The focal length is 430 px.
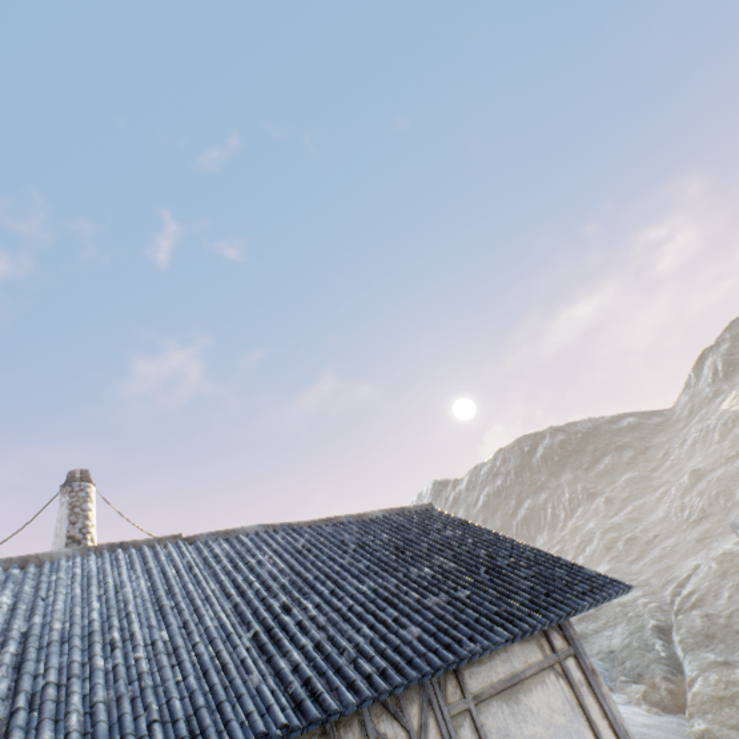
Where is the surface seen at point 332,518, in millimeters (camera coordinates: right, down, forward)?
(-830, 3229, 8987)

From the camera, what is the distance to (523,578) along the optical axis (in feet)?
22.4

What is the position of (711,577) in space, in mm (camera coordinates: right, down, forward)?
(28202, 17408, 36128)

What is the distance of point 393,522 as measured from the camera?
30.4ft

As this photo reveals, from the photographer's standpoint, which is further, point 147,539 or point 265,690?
point 147,539

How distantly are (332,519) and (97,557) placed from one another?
14.1ft

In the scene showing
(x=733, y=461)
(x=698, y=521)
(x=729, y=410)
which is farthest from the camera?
(x=729, y=410)

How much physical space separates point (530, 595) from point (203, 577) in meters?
4.81

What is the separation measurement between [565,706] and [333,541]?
4.10 m

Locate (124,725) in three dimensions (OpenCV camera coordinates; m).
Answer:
(-2.00, 2.90, 3.30)

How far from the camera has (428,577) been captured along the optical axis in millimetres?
6545

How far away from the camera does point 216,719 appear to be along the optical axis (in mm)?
3483

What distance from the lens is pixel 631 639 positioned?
33.8 meters

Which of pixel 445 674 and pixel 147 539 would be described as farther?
pixel 147 539

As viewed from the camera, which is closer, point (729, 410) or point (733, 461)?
point (733, 461)

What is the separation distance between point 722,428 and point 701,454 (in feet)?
17.8

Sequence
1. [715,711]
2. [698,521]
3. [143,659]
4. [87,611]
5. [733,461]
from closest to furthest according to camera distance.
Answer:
[143,659] → [87,611] → [715,711] → [698,521] → [733,461]

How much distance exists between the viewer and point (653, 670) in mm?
29415

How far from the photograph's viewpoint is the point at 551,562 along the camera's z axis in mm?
7507

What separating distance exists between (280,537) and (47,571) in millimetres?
3562

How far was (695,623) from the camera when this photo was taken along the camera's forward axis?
3169cm

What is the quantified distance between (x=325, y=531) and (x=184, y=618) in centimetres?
372

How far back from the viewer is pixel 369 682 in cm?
416
